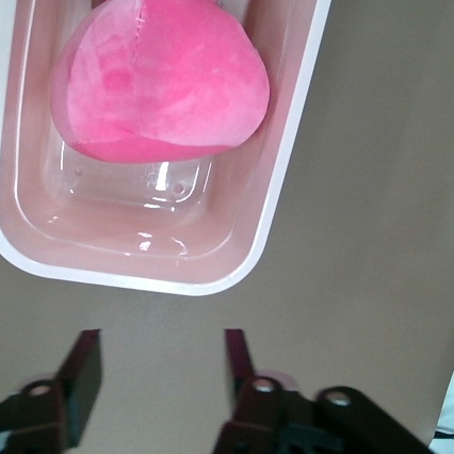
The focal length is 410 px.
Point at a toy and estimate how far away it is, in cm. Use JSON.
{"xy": [159, 78], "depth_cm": 30.4}
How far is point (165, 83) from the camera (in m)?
0.305
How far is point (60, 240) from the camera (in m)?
0.365
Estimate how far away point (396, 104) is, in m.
0.502
